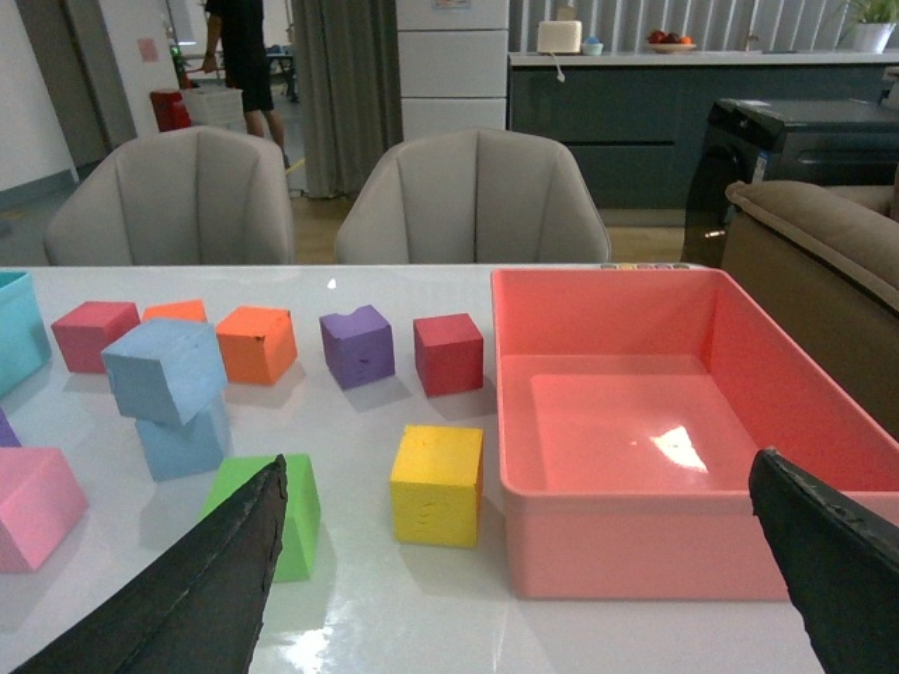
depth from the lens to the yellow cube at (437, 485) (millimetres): 375
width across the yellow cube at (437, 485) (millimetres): 62
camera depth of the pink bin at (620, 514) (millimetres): 312
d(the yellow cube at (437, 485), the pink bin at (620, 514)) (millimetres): 121
